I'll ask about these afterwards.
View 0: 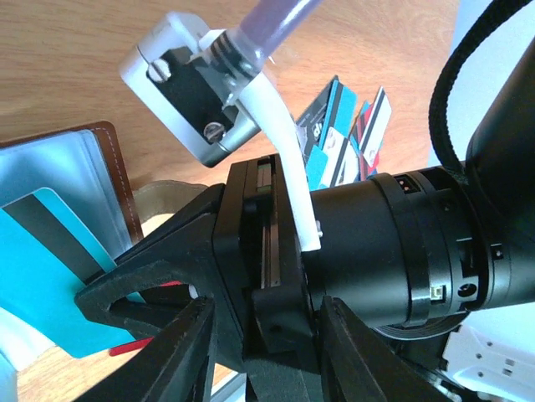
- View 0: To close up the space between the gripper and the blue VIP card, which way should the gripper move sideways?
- left
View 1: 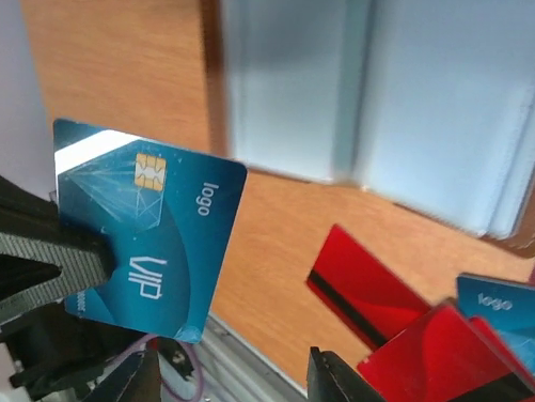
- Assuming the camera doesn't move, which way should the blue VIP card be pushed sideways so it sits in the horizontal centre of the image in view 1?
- right
